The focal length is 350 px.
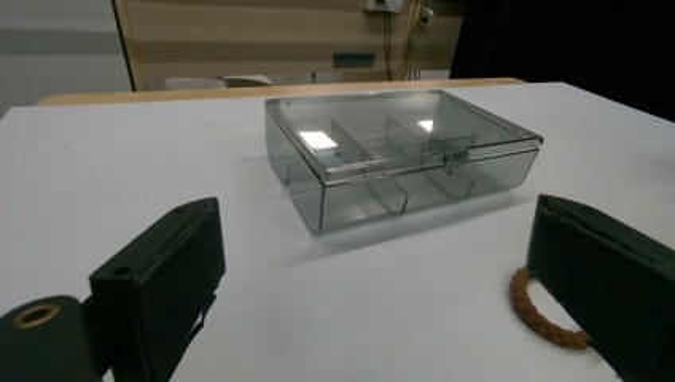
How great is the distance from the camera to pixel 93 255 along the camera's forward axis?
18.7cm

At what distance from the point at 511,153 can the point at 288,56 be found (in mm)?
1331

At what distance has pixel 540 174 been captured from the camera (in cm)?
32.4

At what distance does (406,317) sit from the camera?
17.5 cm

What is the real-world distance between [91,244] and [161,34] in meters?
1.258

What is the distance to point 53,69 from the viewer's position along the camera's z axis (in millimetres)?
1084

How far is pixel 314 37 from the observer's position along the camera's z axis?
1422 millimetres

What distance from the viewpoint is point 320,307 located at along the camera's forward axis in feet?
0.573

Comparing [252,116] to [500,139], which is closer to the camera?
[500,139]

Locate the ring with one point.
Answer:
(537, 317)

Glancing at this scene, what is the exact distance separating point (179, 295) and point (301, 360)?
9.8cm

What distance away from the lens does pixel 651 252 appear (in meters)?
0.064

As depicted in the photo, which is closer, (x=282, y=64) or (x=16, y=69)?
(x=16, y=69)

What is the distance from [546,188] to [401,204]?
0.509 feet

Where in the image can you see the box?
(403, 150)

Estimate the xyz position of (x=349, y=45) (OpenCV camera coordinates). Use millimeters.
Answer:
(57, -631, 1497)

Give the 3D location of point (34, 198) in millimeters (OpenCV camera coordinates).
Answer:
(-195, 5, 221)

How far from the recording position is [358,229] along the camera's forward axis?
0.229 metres

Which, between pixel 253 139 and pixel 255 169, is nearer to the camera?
pixel 255 169
